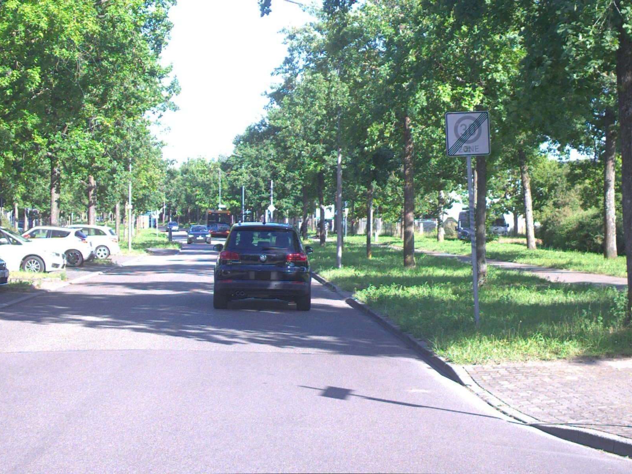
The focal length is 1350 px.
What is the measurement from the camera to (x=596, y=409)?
39.2 feet

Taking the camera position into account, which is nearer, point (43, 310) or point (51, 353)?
point (51, 353)

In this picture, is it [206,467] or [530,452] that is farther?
[530,452]

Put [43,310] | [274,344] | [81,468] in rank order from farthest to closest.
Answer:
[43,310], [274,344], [81,468]

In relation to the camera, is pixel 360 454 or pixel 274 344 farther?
pixel 274 344

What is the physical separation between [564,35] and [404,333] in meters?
6.15

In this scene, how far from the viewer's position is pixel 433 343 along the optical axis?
58.6ft

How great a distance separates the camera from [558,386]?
13529 millimetres

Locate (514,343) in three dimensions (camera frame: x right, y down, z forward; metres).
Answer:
(2.33, 1.23, 15.83)

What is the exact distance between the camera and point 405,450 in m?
9.86

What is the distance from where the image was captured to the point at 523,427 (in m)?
11.3

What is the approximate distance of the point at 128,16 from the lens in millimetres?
31572

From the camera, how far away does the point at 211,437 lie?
1008 cm

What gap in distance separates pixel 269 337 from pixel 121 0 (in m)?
16.3

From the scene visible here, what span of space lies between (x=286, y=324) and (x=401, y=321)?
187 centimetres

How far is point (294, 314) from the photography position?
24570 mm

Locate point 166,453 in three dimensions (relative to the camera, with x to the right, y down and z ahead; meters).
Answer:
(-1.04, 1.49, 9.41)

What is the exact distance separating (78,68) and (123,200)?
141ft

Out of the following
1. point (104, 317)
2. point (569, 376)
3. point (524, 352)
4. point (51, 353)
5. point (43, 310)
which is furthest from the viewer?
point (43, 310)

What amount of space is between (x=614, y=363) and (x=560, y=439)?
4.41 meters

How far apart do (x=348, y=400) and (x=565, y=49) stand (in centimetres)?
574

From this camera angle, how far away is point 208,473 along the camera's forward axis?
8702 millimetres

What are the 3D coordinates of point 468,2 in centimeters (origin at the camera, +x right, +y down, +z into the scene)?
(198, -301, 1751)
